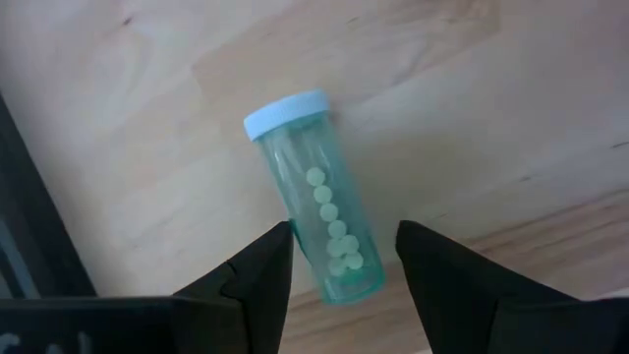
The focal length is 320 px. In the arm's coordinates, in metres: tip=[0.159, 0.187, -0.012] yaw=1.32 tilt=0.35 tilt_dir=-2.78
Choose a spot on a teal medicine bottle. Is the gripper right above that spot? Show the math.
Teal medicine bottle: pixel (314, 197)
Where the gripper would land: (347, 235)
Offset right in the picture ≈ -0.009 m
Offset up in the picture ≈ 0.014 m
Picture right, in the arm's axes = (cos(yaw), sin(yaw)) = (cos(1.32), sin(1.32)) = (0.248, 0.969)
Picture up, in the arm's axes = (-sin(yaw), cos(yaw)) = (-0.969, 0.248)
Move = offset right * picture right + offset up * picture up = -0.009 * (0.248, 0.969) + 0.014 * (-0.969, 0.248) = (-0.016, -0.005) m
Target = tip + move = (0.159, 0.187) + (-0.016, -0.005) = (0.143, 0.182) m
Length of the move = sqrt((-0.016)^2 + (-0.005)^2) = 0.017 m
Lined up (within 0.02 m)? 0.017 < 0.02, so yes
